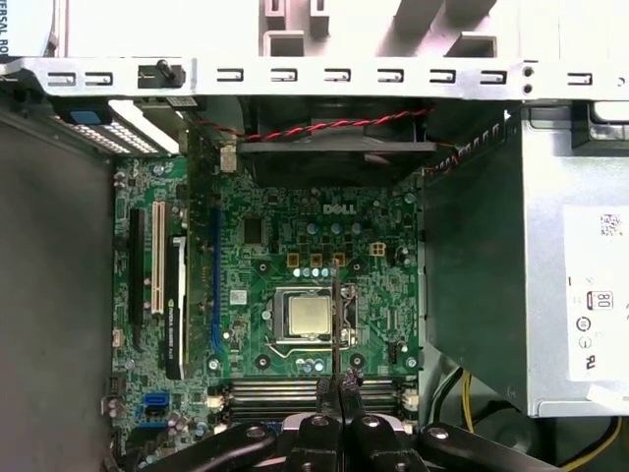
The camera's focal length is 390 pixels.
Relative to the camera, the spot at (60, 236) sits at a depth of 248 millimeters.
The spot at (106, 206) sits 304 millimeters from the camera.
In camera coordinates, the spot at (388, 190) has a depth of 317 millimeters.
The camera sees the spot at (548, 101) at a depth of 168 millimeters.
